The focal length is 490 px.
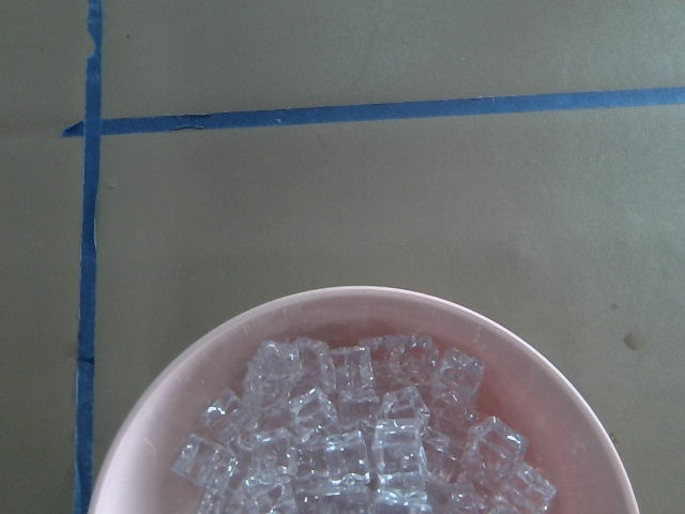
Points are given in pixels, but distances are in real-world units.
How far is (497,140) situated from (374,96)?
78 millimetres

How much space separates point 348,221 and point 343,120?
0.062 meters

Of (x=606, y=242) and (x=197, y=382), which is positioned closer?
(x=197, y=382)

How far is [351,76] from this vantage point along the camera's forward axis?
11.91 inches

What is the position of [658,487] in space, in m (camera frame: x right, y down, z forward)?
(0.174, 0.129, 0.272)

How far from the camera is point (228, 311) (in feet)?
0.950

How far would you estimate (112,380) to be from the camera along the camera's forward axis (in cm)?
28.7

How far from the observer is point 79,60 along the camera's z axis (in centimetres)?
30.9

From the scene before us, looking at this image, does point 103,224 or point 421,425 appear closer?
point 421,425

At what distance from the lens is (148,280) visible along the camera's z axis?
0.961 ft

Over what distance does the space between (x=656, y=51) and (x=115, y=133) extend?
13.12 inches

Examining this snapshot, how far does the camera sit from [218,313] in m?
0.289

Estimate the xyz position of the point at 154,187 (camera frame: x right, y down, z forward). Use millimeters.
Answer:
(-114, -41, 299)

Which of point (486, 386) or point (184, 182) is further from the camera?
point (184, 182)

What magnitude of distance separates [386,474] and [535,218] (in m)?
0.166

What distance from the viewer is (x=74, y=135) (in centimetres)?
30.4

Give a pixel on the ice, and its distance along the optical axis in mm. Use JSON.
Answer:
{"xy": [348, 458], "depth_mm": 229}

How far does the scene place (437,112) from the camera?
0.298m
